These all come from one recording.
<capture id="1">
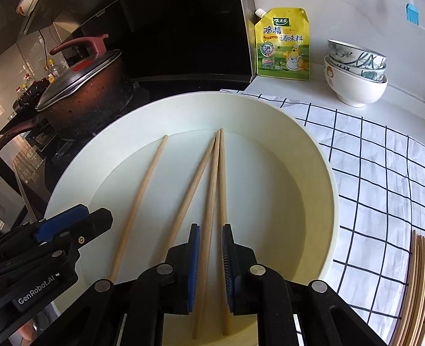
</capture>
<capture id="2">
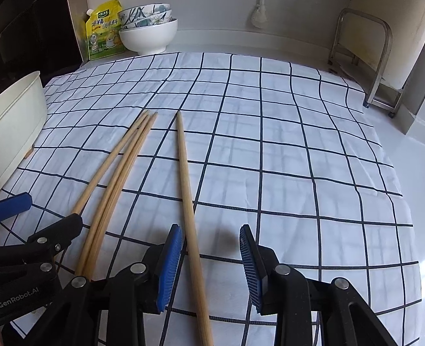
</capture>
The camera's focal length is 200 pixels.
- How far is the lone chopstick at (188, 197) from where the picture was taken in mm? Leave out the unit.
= 147
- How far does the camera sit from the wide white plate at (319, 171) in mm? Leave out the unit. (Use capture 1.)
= 146
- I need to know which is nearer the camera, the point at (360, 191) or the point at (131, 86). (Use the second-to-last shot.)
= point at (360, 191)
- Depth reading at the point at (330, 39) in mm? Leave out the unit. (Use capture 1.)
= 305
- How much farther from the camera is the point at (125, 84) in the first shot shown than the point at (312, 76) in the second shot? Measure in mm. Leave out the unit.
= 56
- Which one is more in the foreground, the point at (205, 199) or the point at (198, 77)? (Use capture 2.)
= point at (205, 199)
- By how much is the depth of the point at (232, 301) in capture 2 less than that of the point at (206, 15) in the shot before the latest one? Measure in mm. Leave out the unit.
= 230
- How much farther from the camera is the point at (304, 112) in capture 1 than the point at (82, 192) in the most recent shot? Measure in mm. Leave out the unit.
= 142
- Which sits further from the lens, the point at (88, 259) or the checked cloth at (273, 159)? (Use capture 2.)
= checked cloth at (273, 159)
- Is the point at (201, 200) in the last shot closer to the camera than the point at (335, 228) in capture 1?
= No.
